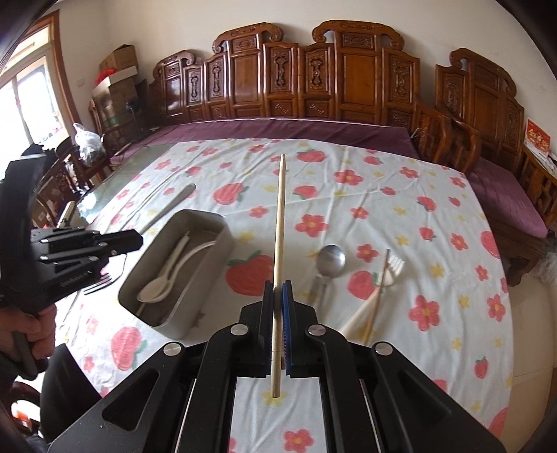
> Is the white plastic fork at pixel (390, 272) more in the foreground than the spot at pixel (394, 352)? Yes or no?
no
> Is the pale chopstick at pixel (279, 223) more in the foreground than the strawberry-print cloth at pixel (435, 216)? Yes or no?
yes
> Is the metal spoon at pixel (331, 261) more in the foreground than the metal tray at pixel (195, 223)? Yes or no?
yes
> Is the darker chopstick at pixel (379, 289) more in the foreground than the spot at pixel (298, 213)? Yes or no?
yes
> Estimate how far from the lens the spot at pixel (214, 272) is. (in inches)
Along the camera's viewing axis, the spot at pixel (214, 272) is 12in out.
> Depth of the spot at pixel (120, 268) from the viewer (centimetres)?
The spot at pixel (120, 268) sits 36cm from the camera.
